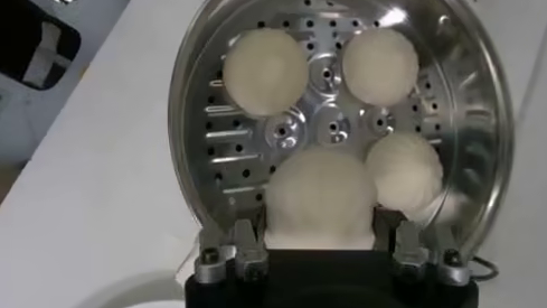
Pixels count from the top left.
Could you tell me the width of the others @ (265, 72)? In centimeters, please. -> Edge to edge, the others @ (265, 72) spans 7.6 centimeters.
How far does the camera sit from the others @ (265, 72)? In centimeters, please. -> From the lens, the others @ (265, 72) is about 31.4 centimeters away.
